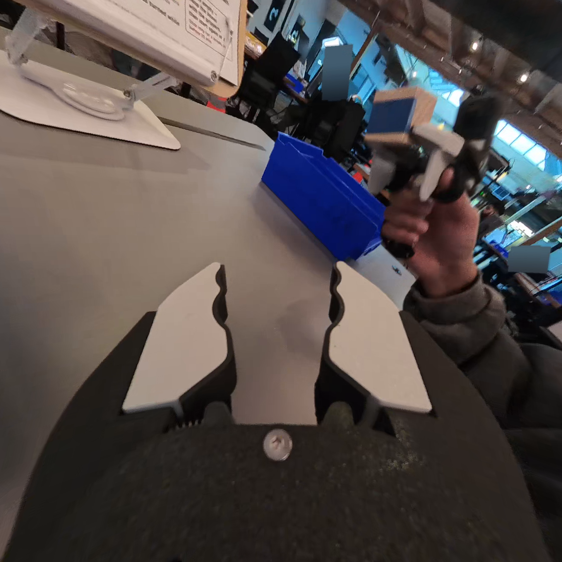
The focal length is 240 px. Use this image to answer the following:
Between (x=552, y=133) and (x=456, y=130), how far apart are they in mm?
7168

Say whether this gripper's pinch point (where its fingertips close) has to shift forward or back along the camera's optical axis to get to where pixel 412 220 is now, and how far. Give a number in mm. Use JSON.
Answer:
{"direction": "forward", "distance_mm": 135}

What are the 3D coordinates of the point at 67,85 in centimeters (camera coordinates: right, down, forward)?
(-30.5, -27.9, 33.7)

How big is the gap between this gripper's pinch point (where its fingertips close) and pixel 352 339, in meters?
0.075

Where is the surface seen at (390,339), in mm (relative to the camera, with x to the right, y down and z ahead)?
(36, 20, 78)

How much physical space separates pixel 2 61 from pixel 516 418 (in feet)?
2.661

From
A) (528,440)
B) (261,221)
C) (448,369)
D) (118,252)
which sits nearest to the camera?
(448,369)

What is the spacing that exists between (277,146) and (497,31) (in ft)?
14.493

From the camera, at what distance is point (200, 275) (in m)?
0.111

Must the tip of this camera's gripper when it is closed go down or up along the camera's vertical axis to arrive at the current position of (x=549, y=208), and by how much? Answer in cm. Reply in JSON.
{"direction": "up", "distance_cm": 147.9}

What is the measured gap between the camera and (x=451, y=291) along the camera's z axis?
311 mm

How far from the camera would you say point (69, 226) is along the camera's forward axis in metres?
0.217

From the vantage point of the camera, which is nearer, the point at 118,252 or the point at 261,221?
the point at 118,252

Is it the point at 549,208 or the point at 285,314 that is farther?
the point at 549,208

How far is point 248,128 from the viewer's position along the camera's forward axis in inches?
30.43

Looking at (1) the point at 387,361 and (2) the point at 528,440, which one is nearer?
(1) the point at 387,361

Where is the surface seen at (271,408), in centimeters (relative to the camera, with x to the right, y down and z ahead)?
(-0.9, 11.3, 20.9)

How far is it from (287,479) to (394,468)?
21mm

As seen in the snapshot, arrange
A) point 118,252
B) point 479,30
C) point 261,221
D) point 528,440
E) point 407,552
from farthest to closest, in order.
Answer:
point 479,30 → point 261,221 → point 528,440 → point 118,252 → point 407,552

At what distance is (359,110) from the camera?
7.199 ft

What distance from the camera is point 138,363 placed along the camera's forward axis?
0.232ft

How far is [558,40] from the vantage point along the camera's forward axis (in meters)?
2.520

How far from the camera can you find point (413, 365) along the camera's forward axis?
0.229 feet

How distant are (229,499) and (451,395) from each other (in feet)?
0.192

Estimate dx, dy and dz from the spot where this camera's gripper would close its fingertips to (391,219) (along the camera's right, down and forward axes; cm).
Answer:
(13.9, -6.7, 15.1)

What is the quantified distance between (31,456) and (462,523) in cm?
18.9

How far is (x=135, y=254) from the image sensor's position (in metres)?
0.236
